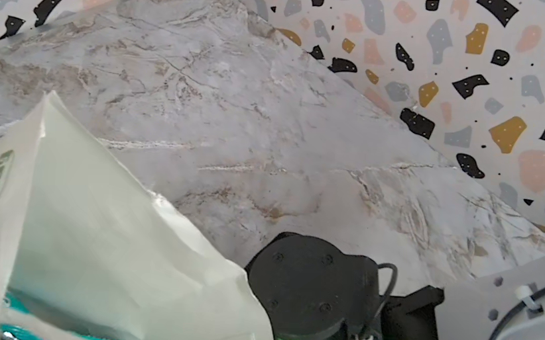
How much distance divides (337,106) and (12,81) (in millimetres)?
420

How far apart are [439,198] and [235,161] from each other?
273 millimetres

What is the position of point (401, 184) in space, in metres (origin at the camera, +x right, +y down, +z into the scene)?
(0.165, 0.019, 0.587)

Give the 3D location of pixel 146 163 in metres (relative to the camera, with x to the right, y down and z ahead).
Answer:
(-0.142, -0.006, 0.487)

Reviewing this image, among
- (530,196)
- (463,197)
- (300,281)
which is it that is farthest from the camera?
(530,196)

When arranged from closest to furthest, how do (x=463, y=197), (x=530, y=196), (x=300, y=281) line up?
(x=300, y=281) → (x=463, y=197) → (x=530, y=196)

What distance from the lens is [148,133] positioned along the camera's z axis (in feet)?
1.684

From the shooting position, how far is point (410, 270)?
1.677 ft

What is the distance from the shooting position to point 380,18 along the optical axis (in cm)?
68.3

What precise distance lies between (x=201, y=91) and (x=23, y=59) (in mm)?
217

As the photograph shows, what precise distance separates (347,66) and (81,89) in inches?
16.88

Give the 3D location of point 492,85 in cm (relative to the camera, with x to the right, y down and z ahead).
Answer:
(30.5, -11.0, 63.8)

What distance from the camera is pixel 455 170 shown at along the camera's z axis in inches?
25.14

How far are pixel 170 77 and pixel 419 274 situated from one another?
382 millimetres

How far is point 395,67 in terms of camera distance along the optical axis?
707 mm

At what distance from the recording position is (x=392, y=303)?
294mm

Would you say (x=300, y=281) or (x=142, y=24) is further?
(x=142, y=24)

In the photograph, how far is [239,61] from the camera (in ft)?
2.113

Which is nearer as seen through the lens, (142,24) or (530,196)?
(142,24)

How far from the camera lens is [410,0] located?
2.125 ft

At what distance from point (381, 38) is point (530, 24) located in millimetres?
197

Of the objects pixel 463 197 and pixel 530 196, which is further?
pixel 530 196

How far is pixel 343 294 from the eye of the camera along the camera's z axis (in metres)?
0.231
